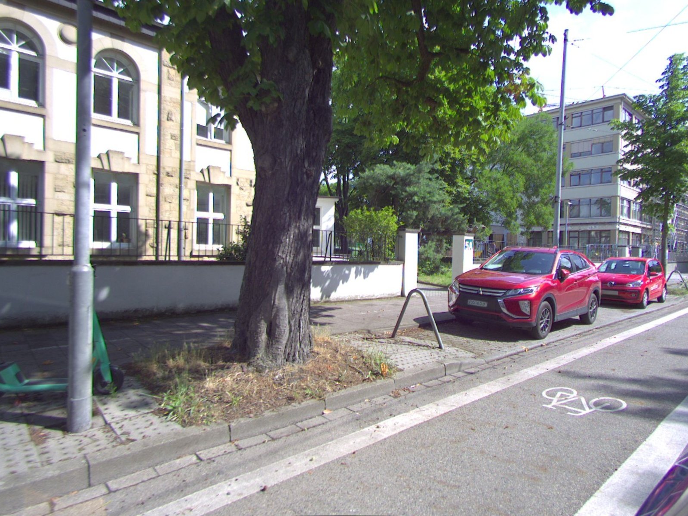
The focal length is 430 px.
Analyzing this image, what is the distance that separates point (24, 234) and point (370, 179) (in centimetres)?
1391

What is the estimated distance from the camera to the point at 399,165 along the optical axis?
2200cm

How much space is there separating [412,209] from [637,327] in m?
13.1

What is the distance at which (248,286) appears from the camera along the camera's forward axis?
15.8ft

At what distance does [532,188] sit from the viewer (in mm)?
34566

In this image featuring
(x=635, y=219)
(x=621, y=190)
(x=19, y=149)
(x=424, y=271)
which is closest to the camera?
(x=19, y=149)

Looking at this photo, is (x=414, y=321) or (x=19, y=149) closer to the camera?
(x=414, y=321)

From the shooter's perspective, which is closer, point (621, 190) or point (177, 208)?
point (177, 208)

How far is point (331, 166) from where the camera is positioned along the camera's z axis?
29.3 metres

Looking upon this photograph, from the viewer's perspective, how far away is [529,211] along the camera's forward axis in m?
30.6

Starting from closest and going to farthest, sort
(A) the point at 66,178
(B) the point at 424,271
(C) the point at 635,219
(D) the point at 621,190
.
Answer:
1. (A) the point at 66,178
2. (B) the point at 424,271
3. (D) the point at 621,190
4. (C) the point at 635,219

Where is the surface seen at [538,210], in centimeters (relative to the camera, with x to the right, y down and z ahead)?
(1501, -350, 3289)

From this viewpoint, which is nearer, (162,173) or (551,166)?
(162,173)

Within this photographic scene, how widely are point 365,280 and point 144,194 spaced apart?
7.54 metres

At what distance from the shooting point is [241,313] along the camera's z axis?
4.91m

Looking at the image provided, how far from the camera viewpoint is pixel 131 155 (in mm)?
13187

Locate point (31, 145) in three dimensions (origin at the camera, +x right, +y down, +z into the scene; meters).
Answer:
(-8.39, -2.89, 11.45)

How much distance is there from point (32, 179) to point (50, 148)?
109 centimetres

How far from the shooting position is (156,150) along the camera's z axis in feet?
44.7

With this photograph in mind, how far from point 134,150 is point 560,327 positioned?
41.7 ft

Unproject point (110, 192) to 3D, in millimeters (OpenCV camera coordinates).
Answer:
(-8634, -2338, 15818)

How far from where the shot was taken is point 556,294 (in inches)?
313

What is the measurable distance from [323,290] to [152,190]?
6.96 m
